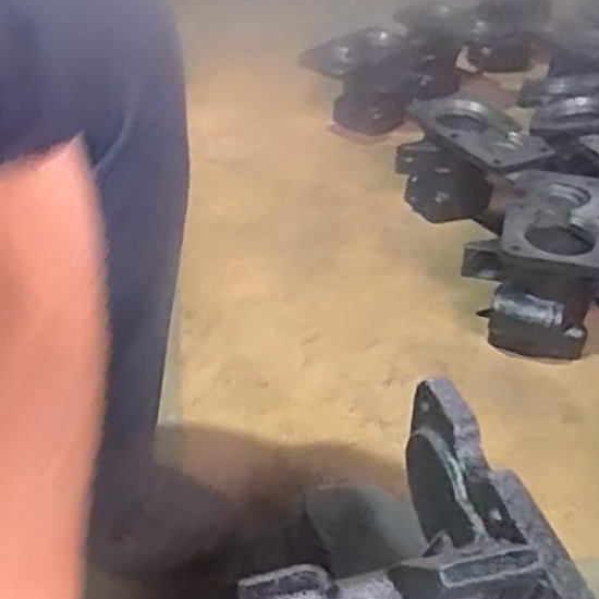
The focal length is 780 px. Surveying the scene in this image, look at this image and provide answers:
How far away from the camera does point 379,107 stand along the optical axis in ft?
4.22

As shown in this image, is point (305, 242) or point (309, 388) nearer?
point (309, 388)

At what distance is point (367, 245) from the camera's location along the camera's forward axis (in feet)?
3.49

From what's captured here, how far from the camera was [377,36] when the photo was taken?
1307 millimetres

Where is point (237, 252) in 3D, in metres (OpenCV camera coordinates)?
(-0.078, -0.059, 0.986)

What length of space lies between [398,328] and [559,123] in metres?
0.37

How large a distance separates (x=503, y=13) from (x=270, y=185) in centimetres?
50.3

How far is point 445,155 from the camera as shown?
3.272 ft

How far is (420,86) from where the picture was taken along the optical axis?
127.0cm

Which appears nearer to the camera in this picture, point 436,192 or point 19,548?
point 19,548

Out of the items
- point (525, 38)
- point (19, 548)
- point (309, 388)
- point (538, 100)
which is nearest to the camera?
point (19, 548)

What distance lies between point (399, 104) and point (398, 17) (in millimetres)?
174

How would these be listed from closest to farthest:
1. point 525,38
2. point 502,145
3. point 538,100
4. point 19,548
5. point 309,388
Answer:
point 19,548 → point 309,388 → point 502,145 → point 538,100 → point 525,38

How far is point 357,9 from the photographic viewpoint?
136.8 cm

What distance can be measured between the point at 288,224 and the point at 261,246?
0.292 ft

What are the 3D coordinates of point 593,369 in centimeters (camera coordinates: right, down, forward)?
(30.9, 7.5, 83.2)

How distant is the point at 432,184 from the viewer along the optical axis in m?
1.04

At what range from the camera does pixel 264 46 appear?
1.38 meters

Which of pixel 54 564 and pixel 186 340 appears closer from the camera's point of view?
pixel 54 564

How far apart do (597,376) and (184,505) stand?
0.45 meters

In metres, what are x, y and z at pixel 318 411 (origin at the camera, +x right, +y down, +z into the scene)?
(0.019, 0.113, 0.776)

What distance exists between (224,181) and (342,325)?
40.4 cm

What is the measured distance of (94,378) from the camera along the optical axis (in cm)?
25.3
